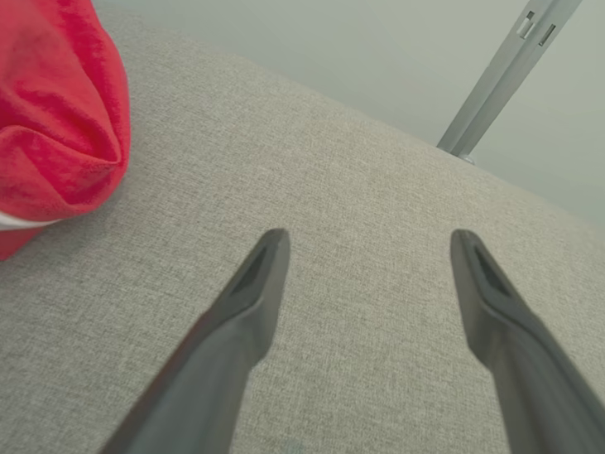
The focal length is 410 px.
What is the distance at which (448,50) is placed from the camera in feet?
2.022

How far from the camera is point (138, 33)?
1.172ft

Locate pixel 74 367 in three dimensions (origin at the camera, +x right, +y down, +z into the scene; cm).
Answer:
(-8.5, 5.3, 16.2)

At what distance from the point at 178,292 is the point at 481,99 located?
2.090 ft

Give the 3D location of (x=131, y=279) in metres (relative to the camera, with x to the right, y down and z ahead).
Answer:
(-0.076, 0.023, 0.191)

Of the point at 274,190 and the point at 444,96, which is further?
the point at 444,96

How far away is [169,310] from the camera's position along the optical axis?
7.37 inches

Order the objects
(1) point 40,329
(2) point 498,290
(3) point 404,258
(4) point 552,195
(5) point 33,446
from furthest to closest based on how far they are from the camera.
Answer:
(4) point 552,195
(3) point 404,258
(1) point 40,329
(5) point 33,446
(2) point 498,290

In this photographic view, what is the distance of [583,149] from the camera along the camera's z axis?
0.670 m

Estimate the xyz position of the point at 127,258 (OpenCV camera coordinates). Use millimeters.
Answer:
(-80, 14, 198)

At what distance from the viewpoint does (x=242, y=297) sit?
0.271 feet

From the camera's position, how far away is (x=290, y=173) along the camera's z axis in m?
0.279

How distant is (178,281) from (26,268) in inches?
2.36

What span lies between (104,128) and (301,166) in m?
0.140

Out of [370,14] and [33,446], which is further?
[370,14]

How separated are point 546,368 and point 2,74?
18.7 cm

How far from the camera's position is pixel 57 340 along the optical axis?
16.6 centimetres

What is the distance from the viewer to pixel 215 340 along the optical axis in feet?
0.241

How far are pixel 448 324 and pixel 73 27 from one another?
25.3 cm

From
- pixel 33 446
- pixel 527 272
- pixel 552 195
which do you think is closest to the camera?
pixel 33 446

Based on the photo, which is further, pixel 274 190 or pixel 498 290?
pixel 274 190

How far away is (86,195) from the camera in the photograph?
6.94 inches

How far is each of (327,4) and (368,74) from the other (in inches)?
4.97
